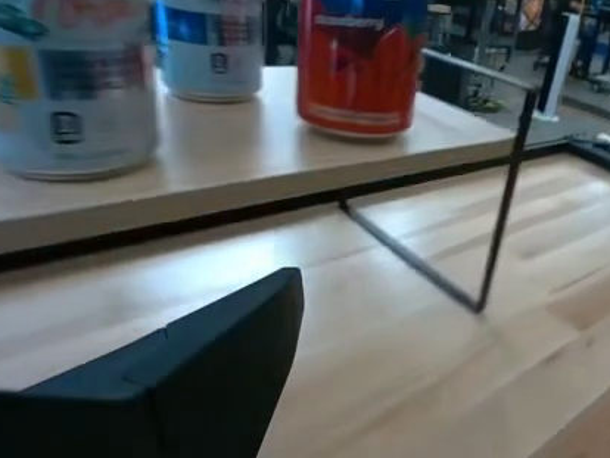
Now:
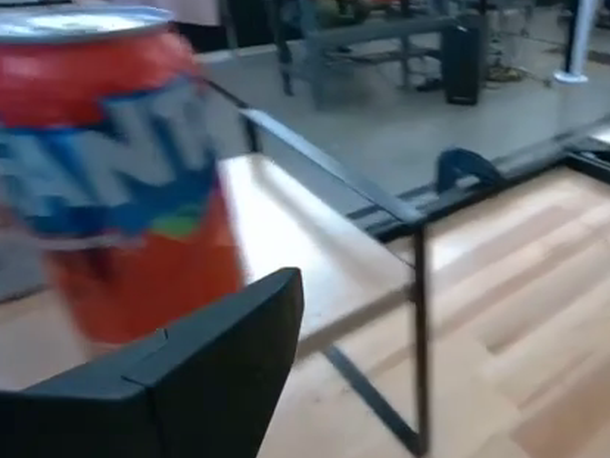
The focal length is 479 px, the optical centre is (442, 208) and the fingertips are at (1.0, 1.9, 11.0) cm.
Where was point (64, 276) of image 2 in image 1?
[333, 49]
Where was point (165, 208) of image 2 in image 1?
[410, 11]
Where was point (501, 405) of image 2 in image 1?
[534, 290]
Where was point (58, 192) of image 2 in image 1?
out of view
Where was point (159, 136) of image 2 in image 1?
out of view
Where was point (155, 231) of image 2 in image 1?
[401, 28]
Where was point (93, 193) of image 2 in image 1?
out of view
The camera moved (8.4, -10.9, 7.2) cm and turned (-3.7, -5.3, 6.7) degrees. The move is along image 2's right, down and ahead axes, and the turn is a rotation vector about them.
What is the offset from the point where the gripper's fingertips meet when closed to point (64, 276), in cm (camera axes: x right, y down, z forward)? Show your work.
In image 1: (333, 49)
Lens distortion: small
Corrected for the turn = (333, 49) rotated by (3.7, 5.3, -6.7) degrees = (357, 29)
Shift in x = 357 - 64 = 293 px
Pixels from centre = 357 - 442 = -85 px
Depth = (focal length * move right - pixels from centre * move ahead) / shift = (479 * 8.4 - (-85) * 7.2) / 293 = (4023.6 - (-612)) / 293 = 4635.6 / 293 = 15.8 cm
Right of the camera: about -12.7 cm
Down from the camera: about 2.3 cm
From the fingertips = (right, down, depth) - fingertips = (-12.7, 2.3, 15.8) - (1.0, 1.9, 11.0) = (-13.7, 0.4, 4.8) cm
Would closing now pinch that exact spot? no
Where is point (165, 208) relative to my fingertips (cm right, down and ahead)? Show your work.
In image 1: (410, 11)
Lens distortion: small
Corrected for the turn = (410, 11) rotated by (3.7, 5.3, -6.7) degrees = (429, -23)
Shift in x = 429 - 165 = 264 px
Pixels from centre = 429 - 442 = -13 px
Depth = (focal length * move right - pixels from centre * move ahead) / shift = (479 * 8.4 - (-13) * 7.2) / 264 = (4023.6 - (-93.6)) / 264 = 4117.2 / 264 = 15.6 cm
Right of the camera = (x - centre x) * depth / focal length = (165 - 442) * 15.6 / 479 = -9.0 cm
Down from the camera = (y - centre y) * depth / focal length = (208 - 208) * 15.6 / 479 = 0.0 cm
From the fingertips = (right, down, depth) - fingertips = (-9.0, 0.0, 15.6) - (1.0, 1.9, 11.0) = (-10.0, -1.9, 4.6) cm
Would closing now pinch that exact spot? no
